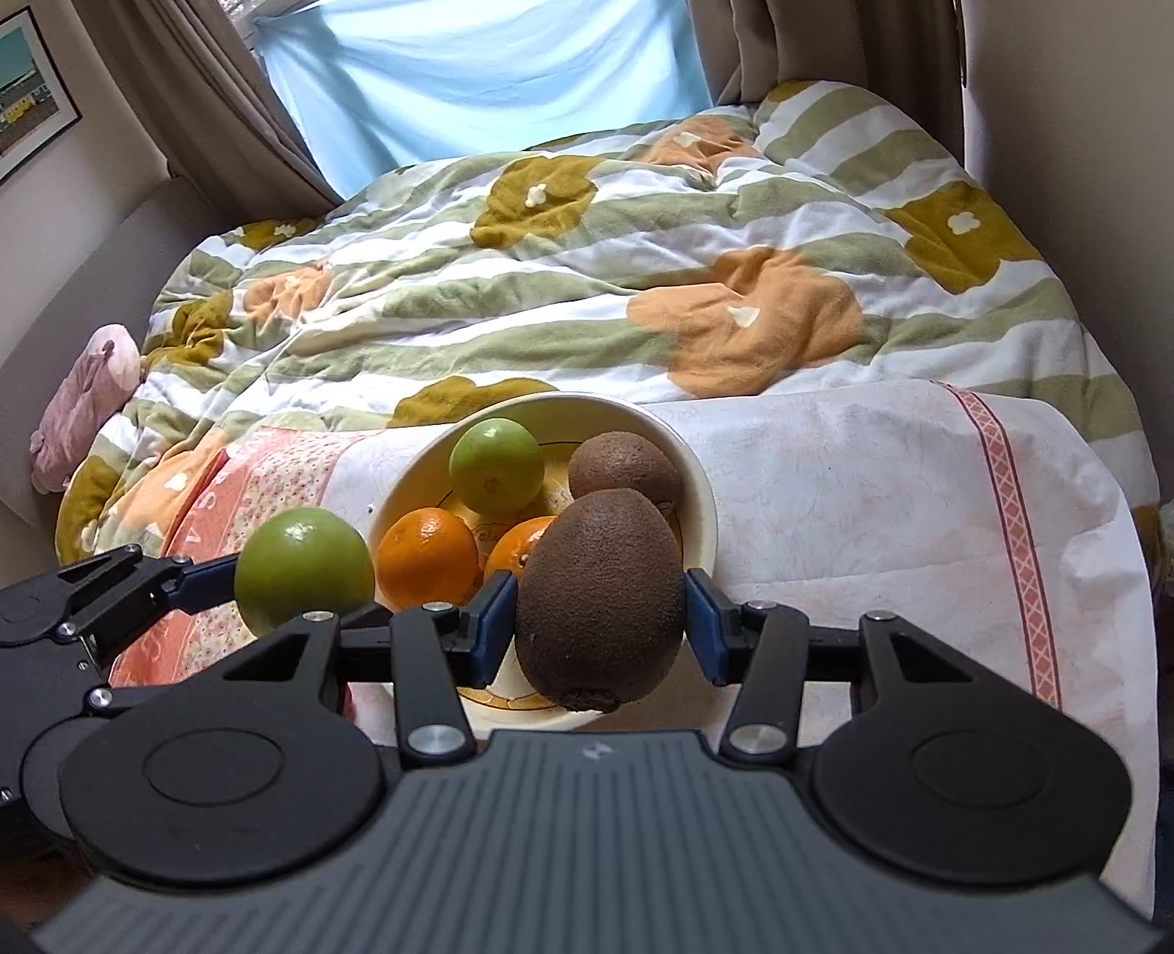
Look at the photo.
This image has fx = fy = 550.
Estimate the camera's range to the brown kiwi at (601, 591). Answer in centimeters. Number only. 12.1
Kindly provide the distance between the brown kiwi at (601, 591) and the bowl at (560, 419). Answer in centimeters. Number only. 21.7
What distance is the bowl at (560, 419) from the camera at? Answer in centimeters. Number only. 33.1
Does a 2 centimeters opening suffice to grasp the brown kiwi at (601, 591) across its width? no
